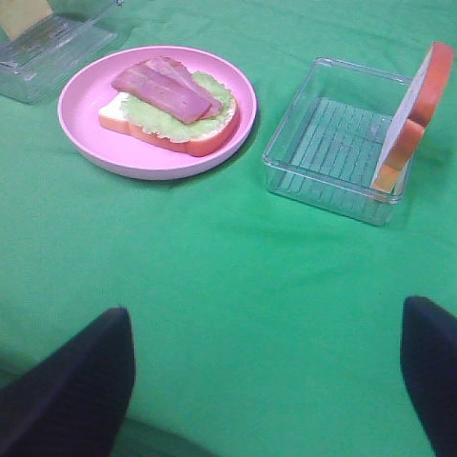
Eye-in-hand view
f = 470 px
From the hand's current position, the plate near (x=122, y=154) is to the left.
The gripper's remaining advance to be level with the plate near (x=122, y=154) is 38 cm.
